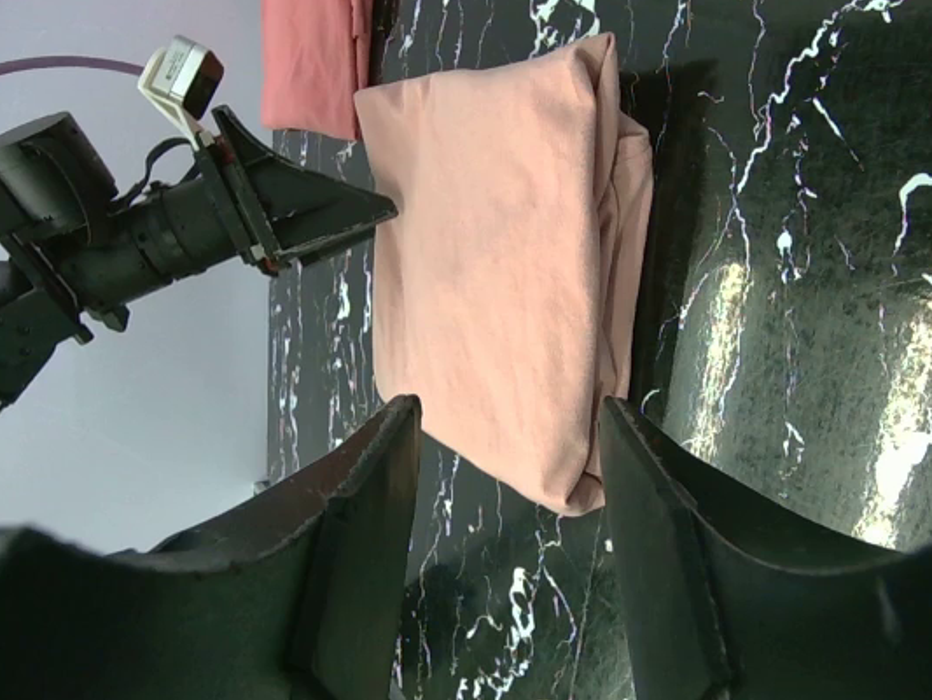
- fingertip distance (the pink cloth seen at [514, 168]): 8.1 in
